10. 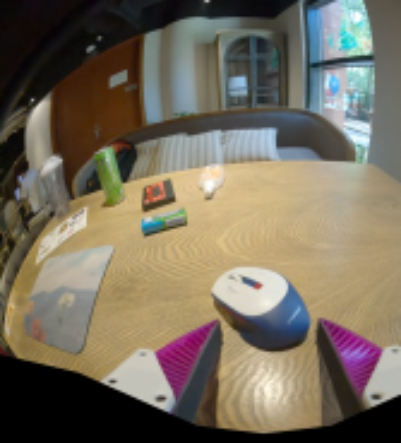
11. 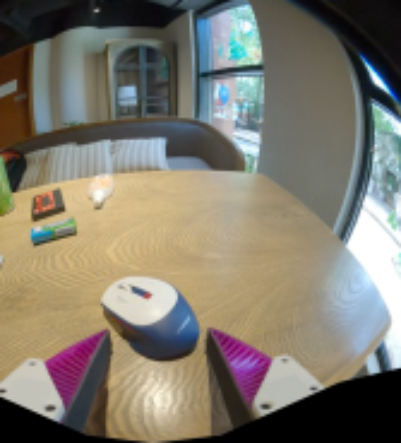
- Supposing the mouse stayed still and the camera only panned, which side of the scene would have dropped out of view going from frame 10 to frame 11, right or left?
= left
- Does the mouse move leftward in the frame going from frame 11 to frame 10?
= no
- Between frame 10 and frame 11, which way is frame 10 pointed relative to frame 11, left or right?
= left
